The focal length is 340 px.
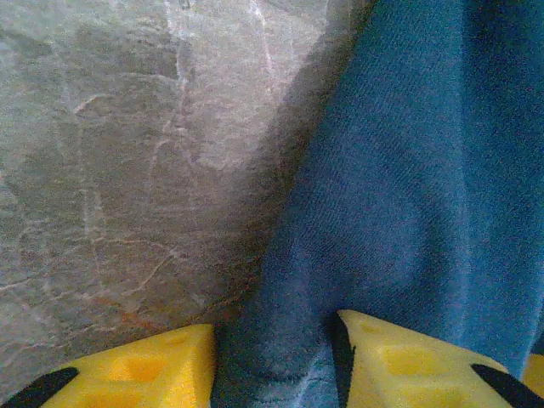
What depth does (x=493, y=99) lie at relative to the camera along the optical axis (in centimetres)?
8.9

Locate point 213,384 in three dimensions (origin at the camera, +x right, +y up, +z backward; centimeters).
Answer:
(-1.5, -5.0, -9.2)

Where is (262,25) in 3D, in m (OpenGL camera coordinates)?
(-0.001, 0.039, -0.072)

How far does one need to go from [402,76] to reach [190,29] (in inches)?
1.85

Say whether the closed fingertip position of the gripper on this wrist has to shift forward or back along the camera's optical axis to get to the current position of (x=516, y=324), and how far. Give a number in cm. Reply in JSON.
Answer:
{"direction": "forward", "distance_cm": 2.1}

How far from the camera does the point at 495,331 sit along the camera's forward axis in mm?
115

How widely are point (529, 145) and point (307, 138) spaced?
6.5 cm

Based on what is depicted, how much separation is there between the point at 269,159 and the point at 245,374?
54 millimetres

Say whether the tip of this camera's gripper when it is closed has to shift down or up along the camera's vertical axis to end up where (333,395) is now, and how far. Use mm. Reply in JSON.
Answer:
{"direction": "down", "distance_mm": 26}

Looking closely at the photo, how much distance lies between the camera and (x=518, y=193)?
0.099 metres

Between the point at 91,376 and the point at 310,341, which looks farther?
the point at 310,341

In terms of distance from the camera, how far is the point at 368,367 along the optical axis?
0.063 meters

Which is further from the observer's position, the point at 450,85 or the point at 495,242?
the point at 495,242

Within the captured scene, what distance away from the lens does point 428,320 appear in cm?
9.5

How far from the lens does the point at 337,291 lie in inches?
3.39

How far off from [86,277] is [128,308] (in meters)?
0.013

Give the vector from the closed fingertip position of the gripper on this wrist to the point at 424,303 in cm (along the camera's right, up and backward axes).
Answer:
(4.3, 0.7, -0.1)

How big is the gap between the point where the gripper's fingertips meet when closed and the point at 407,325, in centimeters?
3.9

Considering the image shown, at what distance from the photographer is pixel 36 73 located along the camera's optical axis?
6.0 cm

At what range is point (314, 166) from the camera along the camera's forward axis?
0.251 ft

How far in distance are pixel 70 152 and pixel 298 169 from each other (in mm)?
48

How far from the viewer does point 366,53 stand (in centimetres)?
7.2

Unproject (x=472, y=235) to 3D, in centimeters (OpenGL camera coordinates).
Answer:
(6.2, -0.9, -10.1)

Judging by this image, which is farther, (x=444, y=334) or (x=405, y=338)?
(x=444, y=334)
